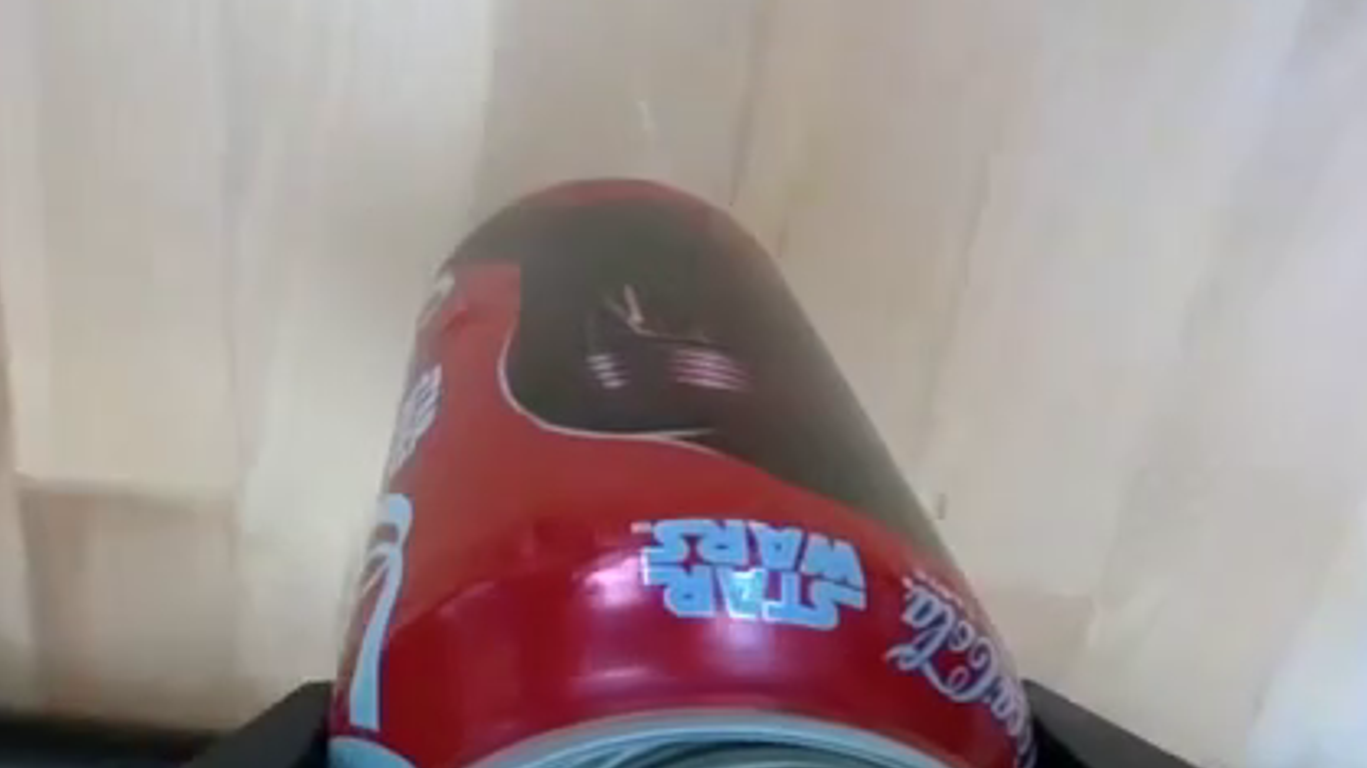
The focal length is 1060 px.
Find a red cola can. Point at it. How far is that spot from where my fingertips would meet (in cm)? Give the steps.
Where the fingertips would meet: at (627, 728), depth ≈ 11.0 cm
Red cola can: at (685, 750), depth ≈ 6.8 cm
Ahead = object depth - fingertip depth = 6.8 - 11.0 = -4.2 cm
Right of the fingertips ≈ 0.0 cm
Down from the fingertips ≈ -0.6 cm
Straight-line distance = √(ahead² + right² + down²) = √((-4.2)² + 0.0² + (-0.6)²) = 4.2 cm
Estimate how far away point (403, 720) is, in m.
0.08
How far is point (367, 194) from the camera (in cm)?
19.6
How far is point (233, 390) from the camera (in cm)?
21.2
